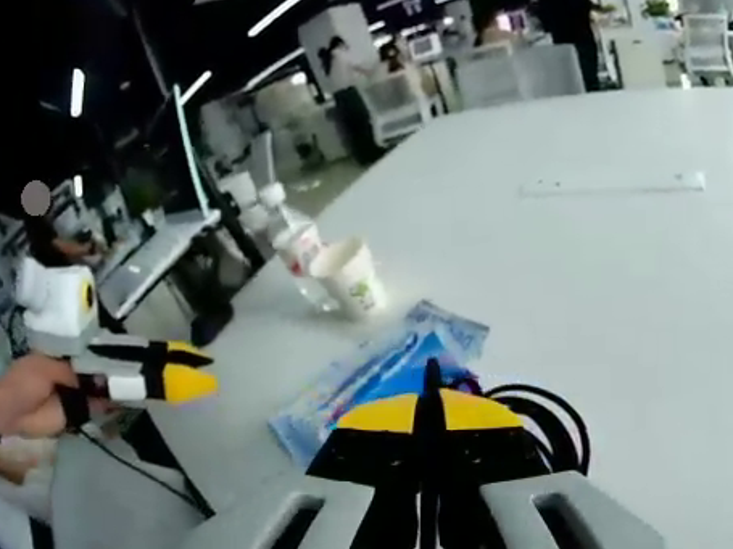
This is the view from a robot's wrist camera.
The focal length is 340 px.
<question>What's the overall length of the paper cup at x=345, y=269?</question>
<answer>98 mm.</answer>
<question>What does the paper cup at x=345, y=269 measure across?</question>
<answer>58 mm.</answer>
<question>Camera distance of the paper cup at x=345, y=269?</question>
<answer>361 mm.</answer>
